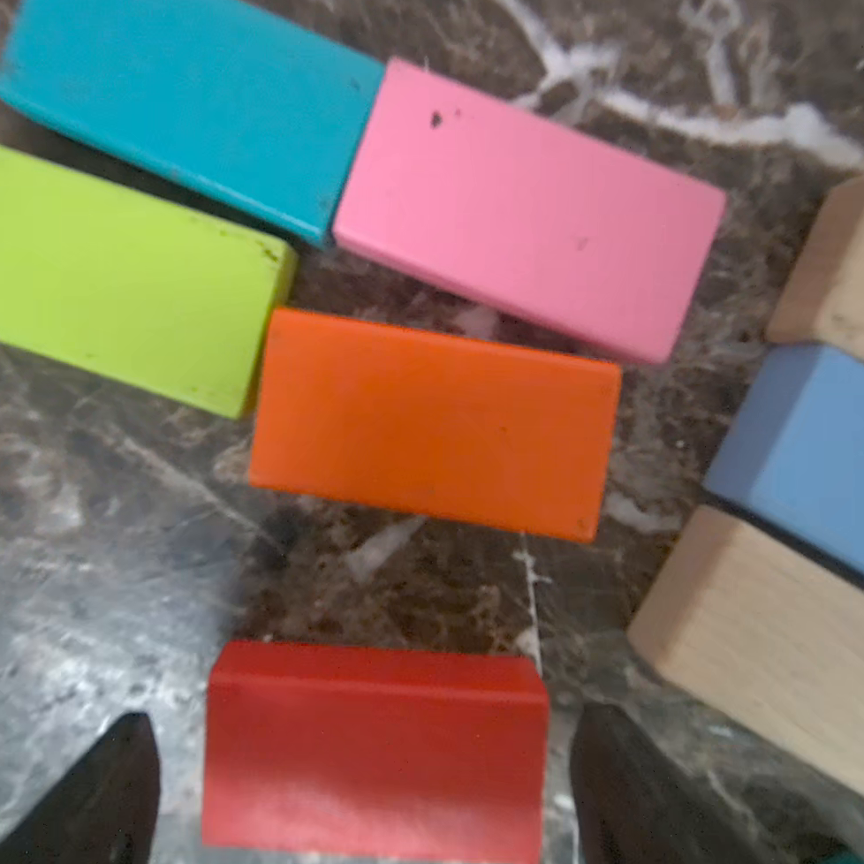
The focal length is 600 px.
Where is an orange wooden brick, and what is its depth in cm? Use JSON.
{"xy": [432, 428], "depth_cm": 10.0}
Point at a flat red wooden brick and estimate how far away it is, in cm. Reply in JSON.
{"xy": [374, 757], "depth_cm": 10.3}
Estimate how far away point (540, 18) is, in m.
0.111
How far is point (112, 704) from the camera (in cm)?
11.9
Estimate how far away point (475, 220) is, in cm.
9.8
